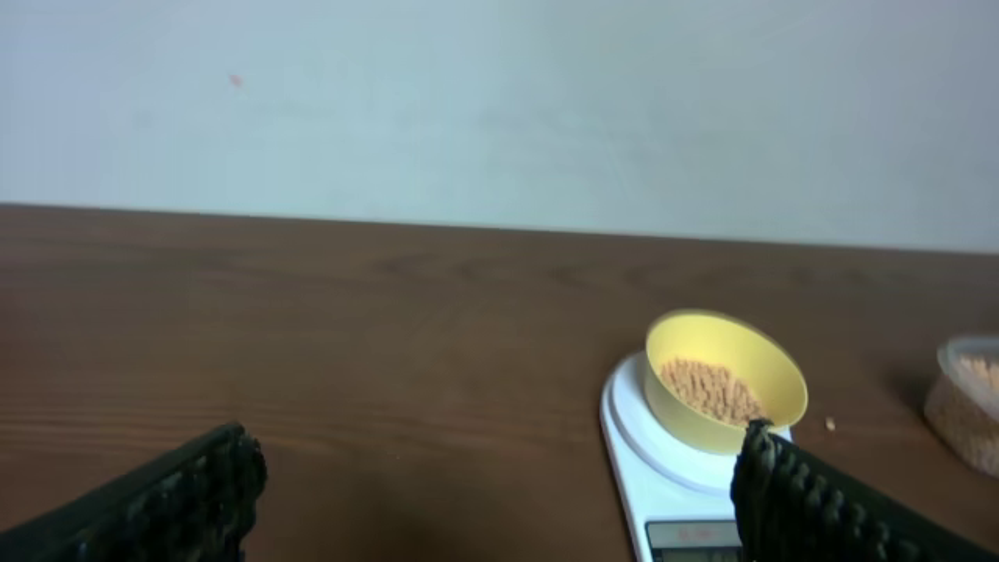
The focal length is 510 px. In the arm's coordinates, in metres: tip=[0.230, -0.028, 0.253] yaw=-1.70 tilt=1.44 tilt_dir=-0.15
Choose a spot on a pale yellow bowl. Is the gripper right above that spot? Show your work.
Pale yellow bowl: pixel (703, 336)
Going straight down, the gripper lands: below the picture
Offset right in the picture: about 0.192 m
Offset up in the picture: about 0.273 m
Picture right, in the arm's axes = (cos(yaw), sin(yaw)) = (cos(-1.70), sin(-1.70)) = (-0.129, -0.992)
Picture up, in the arm's axes = (-sin(yaw), cos(yaw)) = (0.992, -0.129)
Move = offset right * picture right + offset up * picture up = 0.192 * (-0.129, -0.992) + 0.273 * (0.992, -0.129) = (0.246, -0.226) m
Target = tip + move = (0.230, -0.028) + (0.246, -0.226) = (0.476, -0.254) m
Length of the move = sqrt(0.246^2 + (-0.226)^2) = 0.334 m
Lined up (within 0.02 m)? 0.334 >= 0.02, so no
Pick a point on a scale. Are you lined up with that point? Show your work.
Scale: pixel (675, 478)
Going straight down, the gripper lands: below the picture
Offset right in the picture: about 0.148 m
Offset up in the picture: about 0.161 m
Picture right, in the arm's axes = (cos(yaw), sin(yaw)) = (cos(-1.70), sin(-1.70)) = (-0.129, -0.992)
Picture up, in the arm's axes = (-sin(yaw), cos(yaw)) = (0.992, -0.129)
Move = offset right * picture right + offset up * picture up = 0.148 * (-0.129, -0.992) + 0.161 * (0.992, -0.129) = (0.141, -0.168) m
Target = tip + move = (0.230, -0.028) + (0.141, -0.168) = (0.371, -0.196) m
Length of the move = sqrt(0.141^2 + (-0.168)^2) = 0.219 m
Lined up (within 0.02 m)? 0.219 >= 0.02, so no
